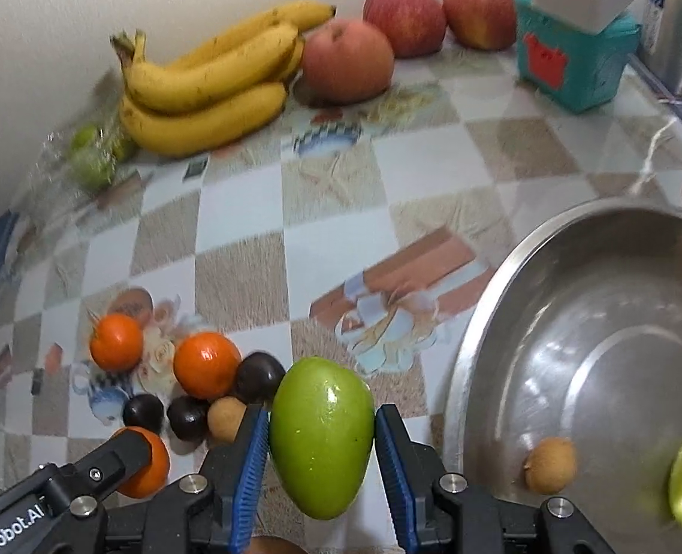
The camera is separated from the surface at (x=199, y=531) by 6 centimeters.
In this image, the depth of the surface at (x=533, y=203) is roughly 20 centimeters.
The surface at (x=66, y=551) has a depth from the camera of 4 centimeters.
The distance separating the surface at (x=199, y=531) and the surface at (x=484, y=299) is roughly 13 centimeters.
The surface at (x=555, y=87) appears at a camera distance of 22 centimeters.
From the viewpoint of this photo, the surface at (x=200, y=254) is 24 centimeters away.
